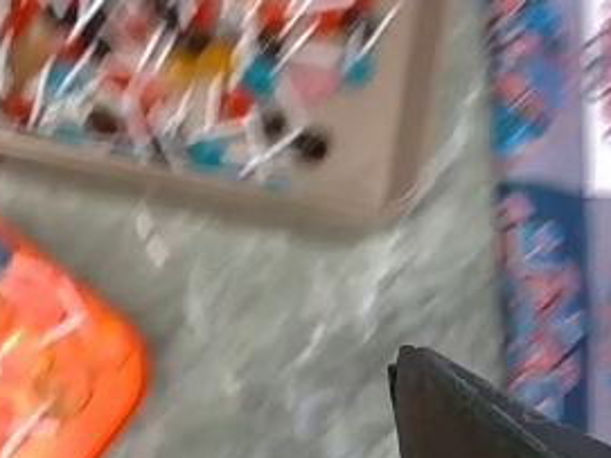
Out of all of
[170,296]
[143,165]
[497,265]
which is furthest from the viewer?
[497,265]

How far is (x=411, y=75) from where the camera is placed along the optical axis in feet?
1.270

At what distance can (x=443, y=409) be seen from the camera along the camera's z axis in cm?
13.0

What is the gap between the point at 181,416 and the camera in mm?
346

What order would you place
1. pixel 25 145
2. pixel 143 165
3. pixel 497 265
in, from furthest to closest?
1. pixel 497 265
2. pixel 143 165
3. pixel 25 145

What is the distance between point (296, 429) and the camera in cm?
35.4

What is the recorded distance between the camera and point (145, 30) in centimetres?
36.5

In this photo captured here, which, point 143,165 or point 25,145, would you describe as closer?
point 25,145

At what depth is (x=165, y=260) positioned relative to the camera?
35.7cm

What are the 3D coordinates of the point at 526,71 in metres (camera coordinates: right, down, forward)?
(0.093, -0.067, 0.395)

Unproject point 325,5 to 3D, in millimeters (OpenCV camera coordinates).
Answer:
(8, -96, 387)

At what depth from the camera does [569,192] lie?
389 mm

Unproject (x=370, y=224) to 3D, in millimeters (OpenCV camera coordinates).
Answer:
(26, -2, 371)

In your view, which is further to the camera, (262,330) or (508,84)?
(508,84)

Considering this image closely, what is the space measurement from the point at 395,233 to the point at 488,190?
0.045 meters

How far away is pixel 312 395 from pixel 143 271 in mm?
85

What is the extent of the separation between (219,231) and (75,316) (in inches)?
2.71

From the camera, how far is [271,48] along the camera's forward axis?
376 millimetres

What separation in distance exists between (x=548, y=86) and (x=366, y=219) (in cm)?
10.3

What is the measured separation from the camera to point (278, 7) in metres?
0.381

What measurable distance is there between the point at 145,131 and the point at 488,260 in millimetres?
152

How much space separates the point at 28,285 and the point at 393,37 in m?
0.189

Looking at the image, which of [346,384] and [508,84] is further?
[508,84]
